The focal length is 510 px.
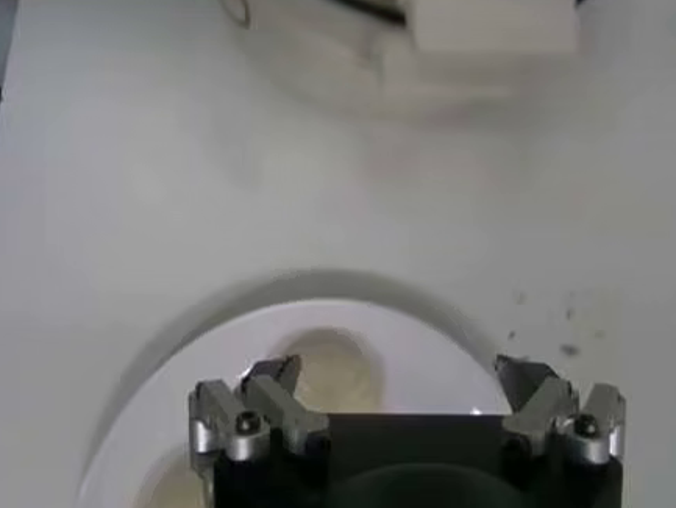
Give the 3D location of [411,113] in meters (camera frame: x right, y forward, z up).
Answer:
(0.055, 0.373, 0.104)

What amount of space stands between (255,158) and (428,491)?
284 mm

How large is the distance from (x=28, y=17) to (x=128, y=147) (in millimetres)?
117

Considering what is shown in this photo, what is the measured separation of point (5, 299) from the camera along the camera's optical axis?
1.132ft

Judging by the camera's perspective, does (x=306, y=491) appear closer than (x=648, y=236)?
Yes

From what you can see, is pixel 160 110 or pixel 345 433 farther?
pixel 160 110

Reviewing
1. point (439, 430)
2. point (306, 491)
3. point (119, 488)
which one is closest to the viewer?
point (306, 491)

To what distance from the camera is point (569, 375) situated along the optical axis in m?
0.36

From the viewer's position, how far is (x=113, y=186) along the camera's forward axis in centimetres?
35.8

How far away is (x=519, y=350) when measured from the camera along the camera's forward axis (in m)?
0.36

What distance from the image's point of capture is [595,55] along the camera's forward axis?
0.40 m

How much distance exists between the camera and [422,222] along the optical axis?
36.8cm

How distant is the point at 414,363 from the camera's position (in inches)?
13.98

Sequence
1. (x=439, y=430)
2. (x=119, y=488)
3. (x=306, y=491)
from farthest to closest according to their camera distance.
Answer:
(x=119, y=488)
(x=439, y=430)
(x=306, y=491)

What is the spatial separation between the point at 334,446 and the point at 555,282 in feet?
0.91

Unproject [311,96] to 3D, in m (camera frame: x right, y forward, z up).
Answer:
(-0.019, 0.374, 0.115)

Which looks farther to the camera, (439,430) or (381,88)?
(381,88)

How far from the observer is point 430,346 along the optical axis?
35.7cm

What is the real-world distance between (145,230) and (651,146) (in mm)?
391

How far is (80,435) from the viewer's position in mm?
338

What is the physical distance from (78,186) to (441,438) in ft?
1.01

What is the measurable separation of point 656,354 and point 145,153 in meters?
0.40

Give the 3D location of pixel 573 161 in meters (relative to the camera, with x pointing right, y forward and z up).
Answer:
(0.184, 0.384, 0.072)
